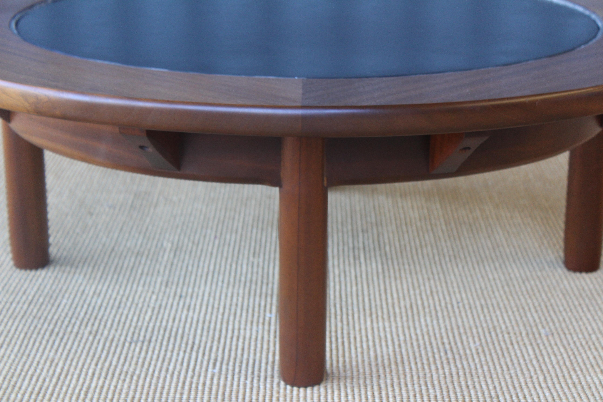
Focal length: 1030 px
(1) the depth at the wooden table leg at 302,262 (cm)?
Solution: 141.5 cm.
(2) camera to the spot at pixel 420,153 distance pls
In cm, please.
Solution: 134.5 cm.
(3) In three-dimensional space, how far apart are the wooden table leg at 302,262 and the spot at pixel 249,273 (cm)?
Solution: 43.7 cm.
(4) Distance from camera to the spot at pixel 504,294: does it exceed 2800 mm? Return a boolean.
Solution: False
